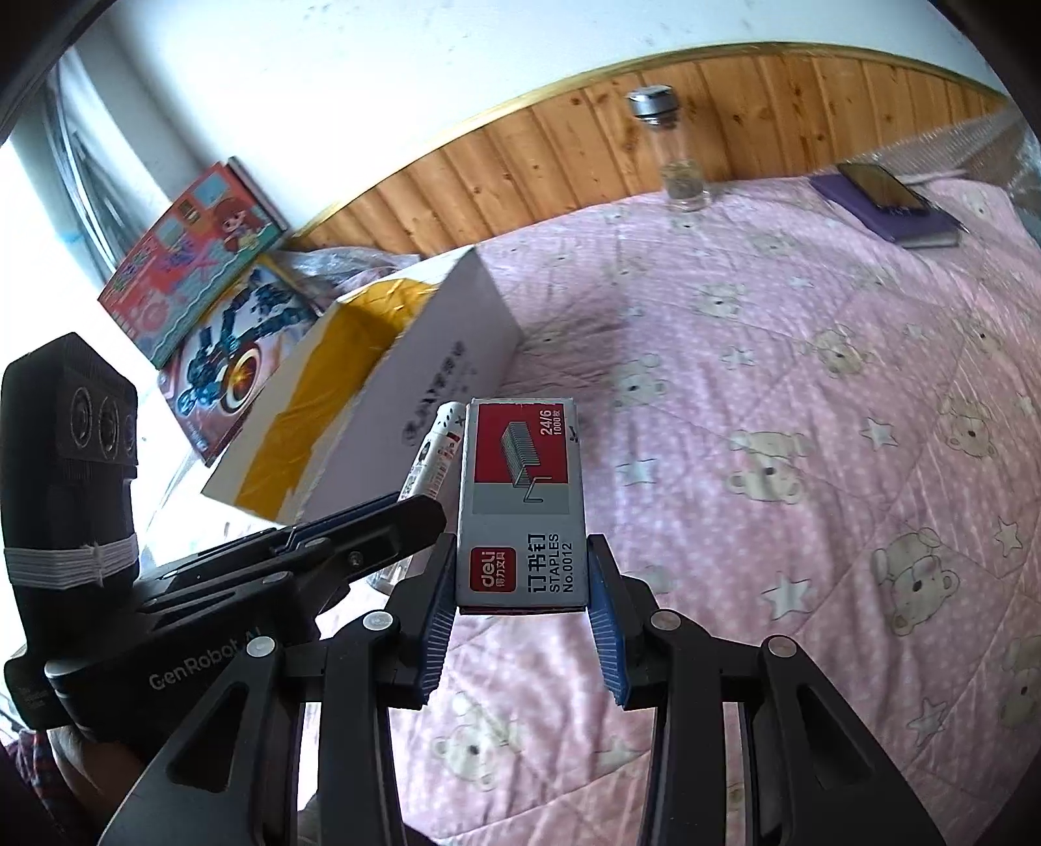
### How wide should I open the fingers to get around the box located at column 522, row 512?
~36 millimeters

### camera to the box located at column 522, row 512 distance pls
~116 millimeters

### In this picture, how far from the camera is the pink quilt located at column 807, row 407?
~224 millimeters

